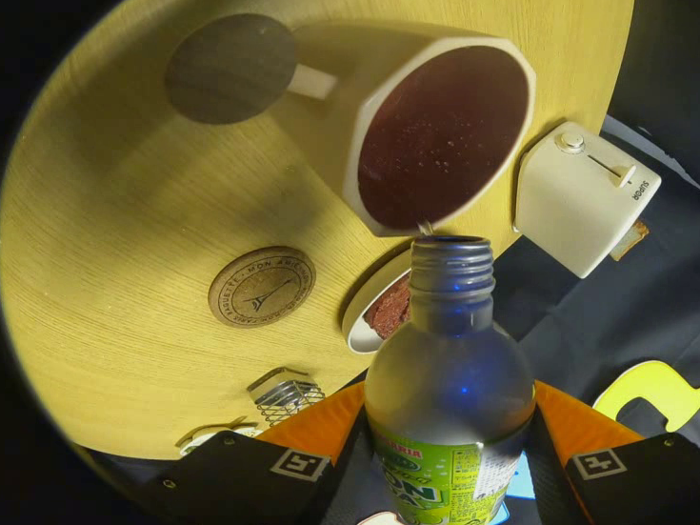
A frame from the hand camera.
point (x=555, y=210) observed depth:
12.4 inches
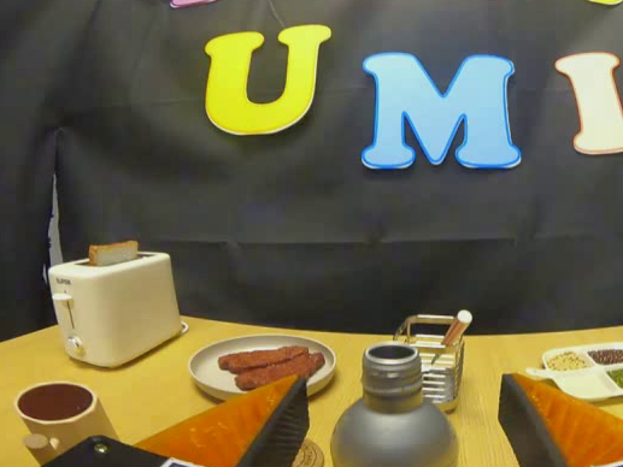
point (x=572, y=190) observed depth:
27.1 inches
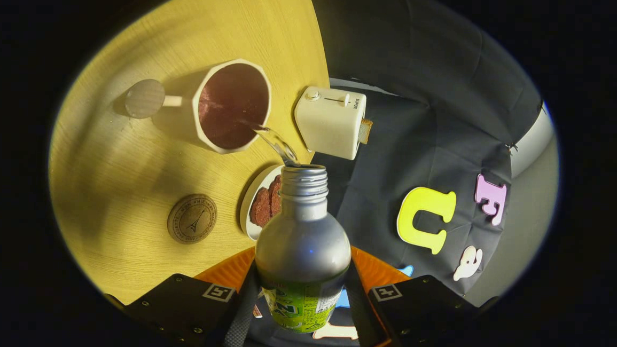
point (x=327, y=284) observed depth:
3.3 inches
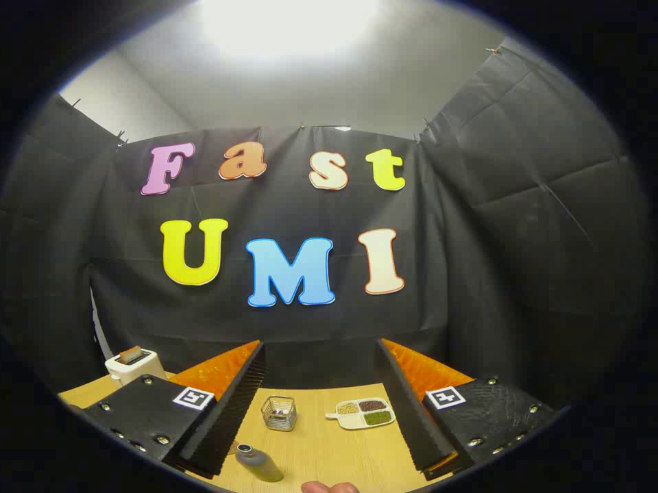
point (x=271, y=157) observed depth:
38.2 inches
